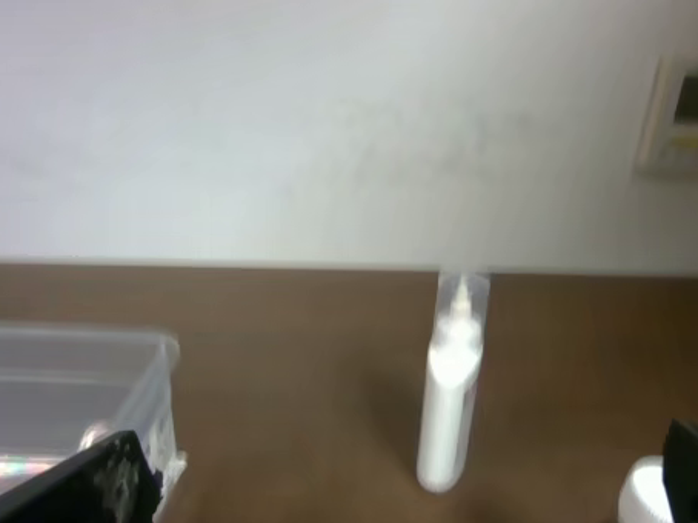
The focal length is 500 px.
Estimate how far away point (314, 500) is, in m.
0.314
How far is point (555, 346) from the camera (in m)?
0.489
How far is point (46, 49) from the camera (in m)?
0.525
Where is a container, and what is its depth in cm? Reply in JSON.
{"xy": [17, 391], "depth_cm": 31.9}
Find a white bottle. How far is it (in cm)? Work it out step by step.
Location: (455, 345)
Endpoints: (426, 379), (476, 387)
Apparent size = sqrt((476 - 426)^2 + (387 - 379)^2) = 51 px
Actual size: about 3.1 cm
Depth = focal length * actual size / apparent size = 500 * 3.1 / 51 = 30.4 cm
